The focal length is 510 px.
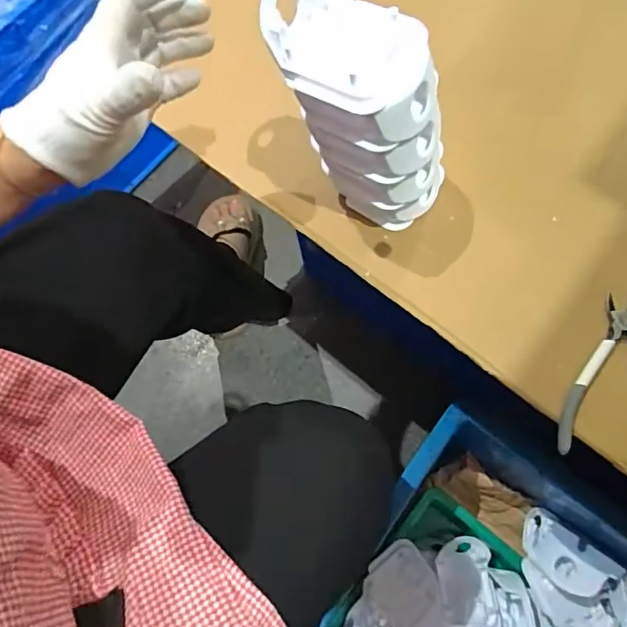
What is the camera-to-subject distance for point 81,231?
1.369 feet

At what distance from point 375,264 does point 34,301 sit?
0.277 metres

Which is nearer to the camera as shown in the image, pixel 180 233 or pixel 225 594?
pixel 225 594

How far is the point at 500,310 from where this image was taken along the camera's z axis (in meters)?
0.432

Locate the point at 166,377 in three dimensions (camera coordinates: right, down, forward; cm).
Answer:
(-23.8, 10.4, 85.9)

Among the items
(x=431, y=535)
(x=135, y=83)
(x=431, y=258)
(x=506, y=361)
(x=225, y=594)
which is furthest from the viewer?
(x=431, y=535)

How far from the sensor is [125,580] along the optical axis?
32.7 cm

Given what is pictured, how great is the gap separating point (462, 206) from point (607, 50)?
232 millimetres

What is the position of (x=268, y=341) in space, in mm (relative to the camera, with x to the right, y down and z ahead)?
(-73, 46, 867)

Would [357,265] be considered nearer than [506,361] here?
No

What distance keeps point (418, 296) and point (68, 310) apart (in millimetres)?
286

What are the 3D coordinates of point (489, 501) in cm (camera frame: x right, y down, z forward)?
(24.0, 25.5, 68.0)

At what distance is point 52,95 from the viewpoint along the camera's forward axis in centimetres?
31.8

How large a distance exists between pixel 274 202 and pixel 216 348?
417mm

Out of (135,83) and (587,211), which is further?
(587,211)

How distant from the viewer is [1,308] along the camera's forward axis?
399 millimetres

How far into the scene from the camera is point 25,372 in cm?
38.2

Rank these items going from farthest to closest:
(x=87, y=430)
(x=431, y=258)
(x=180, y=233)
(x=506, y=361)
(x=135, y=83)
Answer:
(x=180, y=233) > (x=431, y=258) > (x=506, y=361) > (x=87, y=430) > (x=135, y=83)

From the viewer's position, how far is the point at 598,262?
1.423 ft

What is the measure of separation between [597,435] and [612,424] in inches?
0.59

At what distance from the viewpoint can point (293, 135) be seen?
52.5 cm

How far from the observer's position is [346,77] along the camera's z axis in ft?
1.107

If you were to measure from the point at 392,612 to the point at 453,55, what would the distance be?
652 millimetres
